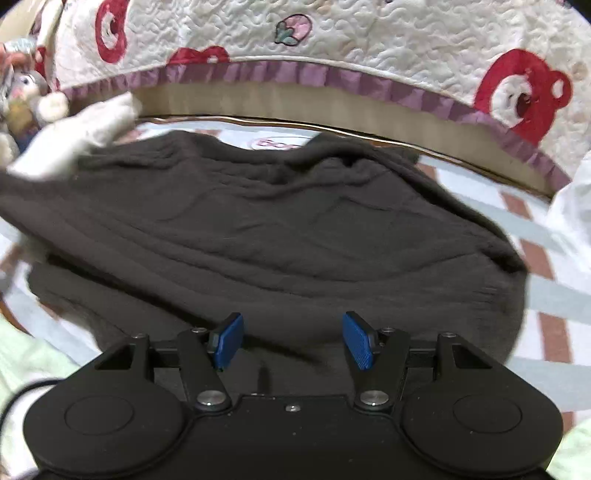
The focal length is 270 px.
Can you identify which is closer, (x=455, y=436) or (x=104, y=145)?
(x=455, y=436)

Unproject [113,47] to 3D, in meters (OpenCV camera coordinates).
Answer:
(-0.409, -0.472, 0.397)

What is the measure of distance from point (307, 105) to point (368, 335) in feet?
1.55

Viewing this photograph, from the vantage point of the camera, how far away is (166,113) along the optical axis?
528 millimetres

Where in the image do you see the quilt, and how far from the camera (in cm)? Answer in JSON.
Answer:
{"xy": [369, 37], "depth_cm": 32.8}

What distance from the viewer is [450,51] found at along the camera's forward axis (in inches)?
11.66

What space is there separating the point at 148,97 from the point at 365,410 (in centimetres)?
68.3

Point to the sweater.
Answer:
(259, 229)

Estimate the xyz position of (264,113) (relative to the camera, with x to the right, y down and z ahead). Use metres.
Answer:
(-0.051, -0.273, 0.492)

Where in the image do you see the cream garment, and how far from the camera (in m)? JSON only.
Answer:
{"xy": [85, 129], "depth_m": 0.400}

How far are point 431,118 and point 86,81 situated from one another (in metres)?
0.81

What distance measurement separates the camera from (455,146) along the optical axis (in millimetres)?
415

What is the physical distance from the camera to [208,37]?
1.244 feet

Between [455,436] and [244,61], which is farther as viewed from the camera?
[244,61]

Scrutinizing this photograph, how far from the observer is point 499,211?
0.35 meters

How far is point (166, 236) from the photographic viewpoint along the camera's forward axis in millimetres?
278

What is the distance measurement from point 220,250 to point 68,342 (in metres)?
0.19

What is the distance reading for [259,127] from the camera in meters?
0.49

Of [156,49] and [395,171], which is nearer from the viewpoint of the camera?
[395,171]

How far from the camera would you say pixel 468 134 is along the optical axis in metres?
0.39

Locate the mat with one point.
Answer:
(554, 281)
